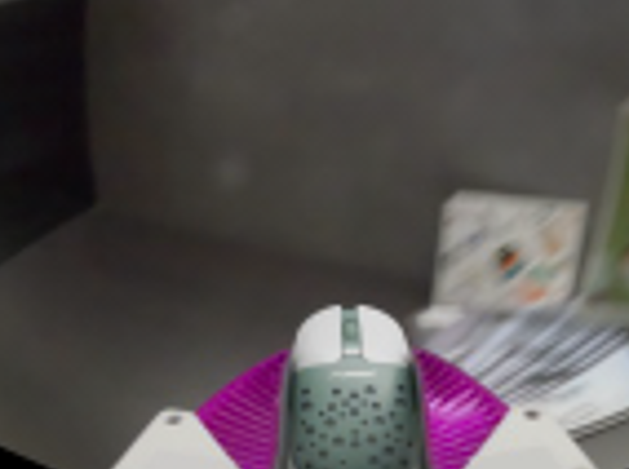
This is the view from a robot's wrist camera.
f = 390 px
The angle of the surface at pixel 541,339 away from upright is 90°.
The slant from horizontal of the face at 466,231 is 75°.
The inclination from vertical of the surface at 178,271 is 90°.
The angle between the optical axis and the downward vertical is 63°.
